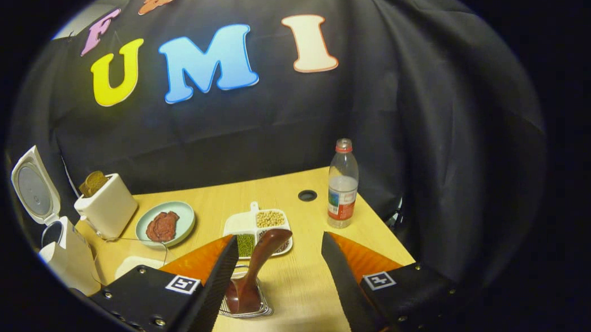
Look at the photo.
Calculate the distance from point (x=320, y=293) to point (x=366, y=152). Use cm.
Around 60.8 cm
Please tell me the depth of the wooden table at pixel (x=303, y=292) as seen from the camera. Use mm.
Around 253 mm
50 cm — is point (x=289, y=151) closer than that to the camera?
No
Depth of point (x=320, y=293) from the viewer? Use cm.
Around 24.5 cm
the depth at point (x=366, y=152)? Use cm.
Around 70.6 cm
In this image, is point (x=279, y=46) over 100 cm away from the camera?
No
